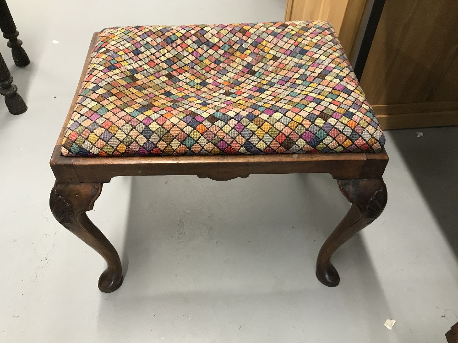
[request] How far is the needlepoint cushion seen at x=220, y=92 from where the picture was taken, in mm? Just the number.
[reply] 1037
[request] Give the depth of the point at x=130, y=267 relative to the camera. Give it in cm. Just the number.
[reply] 121.9
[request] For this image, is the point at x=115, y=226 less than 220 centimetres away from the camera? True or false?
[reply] True
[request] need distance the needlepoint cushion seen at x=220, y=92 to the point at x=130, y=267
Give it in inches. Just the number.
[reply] 17.3
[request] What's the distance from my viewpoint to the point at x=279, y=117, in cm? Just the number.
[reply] 92.6
